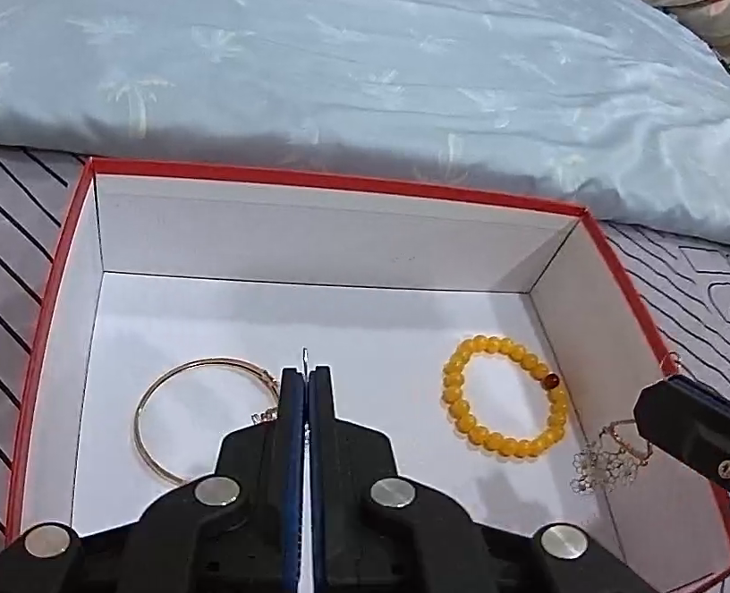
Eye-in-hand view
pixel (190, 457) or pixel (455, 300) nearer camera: pixel (190, 457)
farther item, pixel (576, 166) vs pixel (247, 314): pixel (576, 166)
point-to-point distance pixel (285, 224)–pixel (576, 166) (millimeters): 214
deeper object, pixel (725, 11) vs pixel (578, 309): pixel (725, 11)
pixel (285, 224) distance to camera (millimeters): 226
